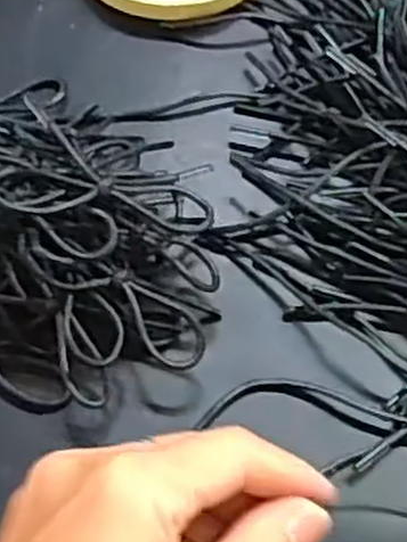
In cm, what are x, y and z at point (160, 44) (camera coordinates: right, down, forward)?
(-1.9, -10.1, 37.6)

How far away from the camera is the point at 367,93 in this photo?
1.121 ft

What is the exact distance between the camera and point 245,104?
360 millimetres

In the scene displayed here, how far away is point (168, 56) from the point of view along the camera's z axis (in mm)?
375

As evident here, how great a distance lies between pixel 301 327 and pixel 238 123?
0.09 metres

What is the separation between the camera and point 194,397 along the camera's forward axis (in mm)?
314

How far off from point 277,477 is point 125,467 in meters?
0.05

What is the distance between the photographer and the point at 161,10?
373mm

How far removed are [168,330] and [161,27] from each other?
0.466 feet

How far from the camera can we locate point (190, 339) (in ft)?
1.06

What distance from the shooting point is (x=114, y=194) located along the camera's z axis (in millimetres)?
287

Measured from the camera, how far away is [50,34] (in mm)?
377

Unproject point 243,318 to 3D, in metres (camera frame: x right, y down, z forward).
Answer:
(0.015, 0.018, 0.328)

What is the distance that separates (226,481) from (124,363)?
94 millimetres

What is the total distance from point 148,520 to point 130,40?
233mm

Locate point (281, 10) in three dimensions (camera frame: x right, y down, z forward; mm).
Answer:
(35, -118, 380)

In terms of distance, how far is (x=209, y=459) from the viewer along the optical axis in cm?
22.9

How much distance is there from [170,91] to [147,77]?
0.01m
